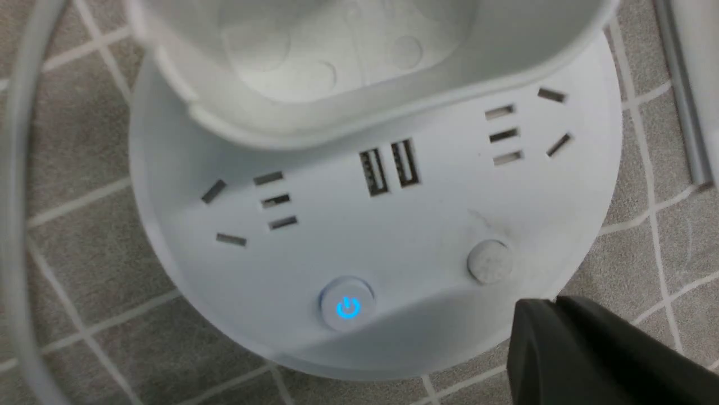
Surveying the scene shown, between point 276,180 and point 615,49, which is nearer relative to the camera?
point 276,180

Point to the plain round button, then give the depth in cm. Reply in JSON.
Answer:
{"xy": [489, 261], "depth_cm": 14.3}

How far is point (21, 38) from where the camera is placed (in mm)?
138

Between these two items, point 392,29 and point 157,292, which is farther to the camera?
point 157,292

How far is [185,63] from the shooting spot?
78mm

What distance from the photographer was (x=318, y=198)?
132 millimetres

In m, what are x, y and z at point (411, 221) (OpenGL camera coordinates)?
(0.013, -0.003, -0.137)

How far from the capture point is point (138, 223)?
156 mm

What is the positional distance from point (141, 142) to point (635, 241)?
0.16 meters

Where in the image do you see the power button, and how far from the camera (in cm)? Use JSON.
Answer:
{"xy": [348, 306], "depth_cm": 14.0}

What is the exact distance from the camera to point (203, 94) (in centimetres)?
7.8

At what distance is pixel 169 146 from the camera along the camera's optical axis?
0.410 ft

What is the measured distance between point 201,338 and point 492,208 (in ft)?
0.34

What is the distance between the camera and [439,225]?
139mm

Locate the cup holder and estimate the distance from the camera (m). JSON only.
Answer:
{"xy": [360, 55], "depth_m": 0.126}

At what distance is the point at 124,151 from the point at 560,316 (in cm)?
12.6

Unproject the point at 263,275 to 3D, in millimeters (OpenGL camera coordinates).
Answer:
(-27, -18, -137)

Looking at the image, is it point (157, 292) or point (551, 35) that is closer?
point (551, 35)

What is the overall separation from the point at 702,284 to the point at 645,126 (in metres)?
0.07

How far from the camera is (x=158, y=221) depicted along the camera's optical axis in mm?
131
